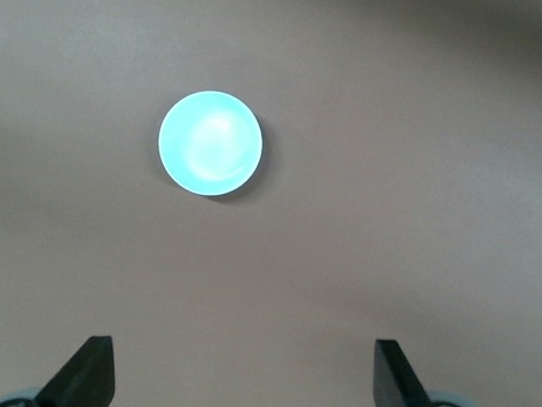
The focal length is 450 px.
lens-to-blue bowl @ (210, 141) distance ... 54.7 centimeters.
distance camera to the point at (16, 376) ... 59.2 centimeters.
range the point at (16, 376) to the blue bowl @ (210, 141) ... 40.3 centimeters.
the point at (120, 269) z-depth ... 57.3 centimeters.
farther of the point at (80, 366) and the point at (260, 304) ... The point at (260, 304).
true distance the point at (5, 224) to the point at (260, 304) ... 34.5 centimeters.
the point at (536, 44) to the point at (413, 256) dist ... 30.1 centimeters.
